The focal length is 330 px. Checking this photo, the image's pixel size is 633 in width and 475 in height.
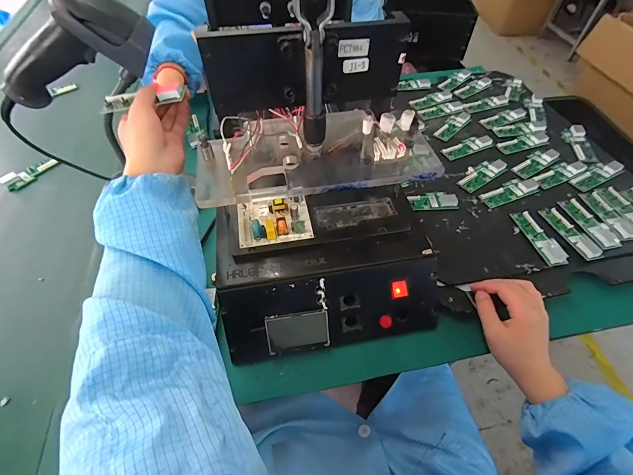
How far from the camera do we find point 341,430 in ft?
1.737

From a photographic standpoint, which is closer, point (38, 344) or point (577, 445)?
point (577, 445)

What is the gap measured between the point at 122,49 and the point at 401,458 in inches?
25.06

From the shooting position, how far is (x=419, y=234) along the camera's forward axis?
0.420 metres

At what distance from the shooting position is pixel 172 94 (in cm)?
37.9

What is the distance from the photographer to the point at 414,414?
1.799 feet

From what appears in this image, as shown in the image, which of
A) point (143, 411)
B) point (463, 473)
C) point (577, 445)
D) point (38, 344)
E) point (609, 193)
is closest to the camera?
point (143, 411)

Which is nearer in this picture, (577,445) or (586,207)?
(577,445)

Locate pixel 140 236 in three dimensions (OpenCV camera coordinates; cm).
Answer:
(-15.5, -0.1, 29.2)

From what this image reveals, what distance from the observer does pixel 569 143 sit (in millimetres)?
634

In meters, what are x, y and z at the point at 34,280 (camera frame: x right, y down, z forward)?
(-0.400, 0.060, 0.470)

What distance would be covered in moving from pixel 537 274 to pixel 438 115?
39.5cm

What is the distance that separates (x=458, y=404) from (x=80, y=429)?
1.825 feet

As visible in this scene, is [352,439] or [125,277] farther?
[352,439]

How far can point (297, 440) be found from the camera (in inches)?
20.08

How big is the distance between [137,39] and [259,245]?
0.255 m

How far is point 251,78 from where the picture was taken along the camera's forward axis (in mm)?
325

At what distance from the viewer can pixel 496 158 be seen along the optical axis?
597 millimetres

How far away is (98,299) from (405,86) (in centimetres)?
73.0

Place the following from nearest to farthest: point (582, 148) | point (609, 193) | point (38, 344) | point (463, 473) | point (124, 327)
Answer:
point (124, 327), point (38, 344), point (463, 473), point (609, 193), point (582, 148)

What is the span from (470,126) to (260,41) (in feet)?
1.684

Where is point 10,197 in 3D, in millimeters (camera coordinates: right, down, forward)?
(-529, -68, 574)

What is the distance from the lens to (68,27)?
12.93 inches
